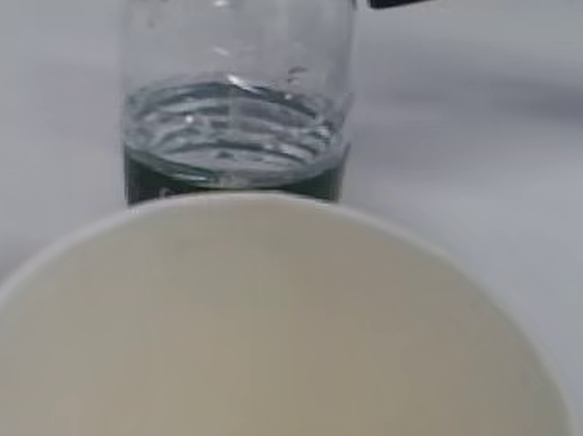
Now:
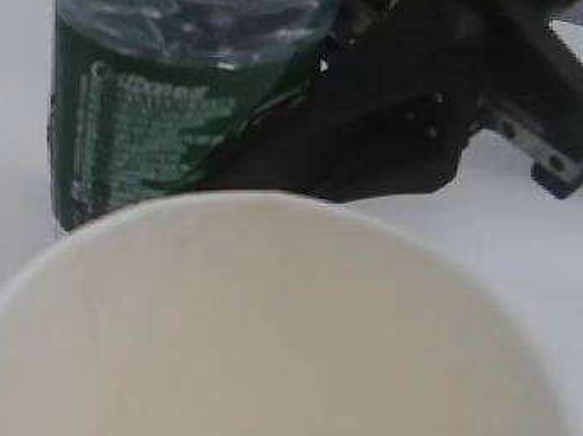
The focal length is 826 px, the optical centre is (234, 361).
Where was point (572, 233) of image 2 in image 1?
[568, 168]
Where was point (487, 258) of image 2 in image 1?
[489, 195]
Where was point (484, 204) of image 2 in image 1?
[482, 145]
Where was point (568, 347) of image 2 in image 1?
[571, 273]
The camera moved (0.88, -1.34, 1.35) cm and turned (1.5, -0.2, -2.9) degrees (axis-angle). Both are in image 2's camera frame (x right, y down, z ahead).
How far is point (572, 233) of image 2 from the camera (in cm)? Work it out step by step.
In image 1: (568, 168)
Lens distortion: small
Without the rotation = (568, 168) rotated by (-1.5, 0.2, 2.9) degrees = (578, 208)
Disparity in y = 208 − 233 = -25 px
Pixels from centre = 208 − 361 = -153 px
Depth = (focal length × move down − pixels from centre × move ahead) / disparity = (826 × (-1.34) − (-153) × 1.35) / (-25) = (-1106.84 − (-206.55)) / (-25) = -900.29 / (-25) = 36.0 cm
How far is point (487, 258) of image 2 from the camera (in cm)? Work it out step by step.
In image 1: (489, 195)
Lens distortion: small
Without the rotation = (489, 195) rotated by (-1.5, 0.2, 2.9) degrees = (498, 230)
Disparity in y = 230 − 258 = -28 px
Pixels from centre = 230 − 361 = -131 px
Depth = (focal length × move down − pixels from centre × move ahead) / disparity = (826 × (-1.34) − (-131) × 1.35) / (-28) = (-1106.84 − (-176.85)) / (-28) = -929.99 / (-28) = 33.2 cm
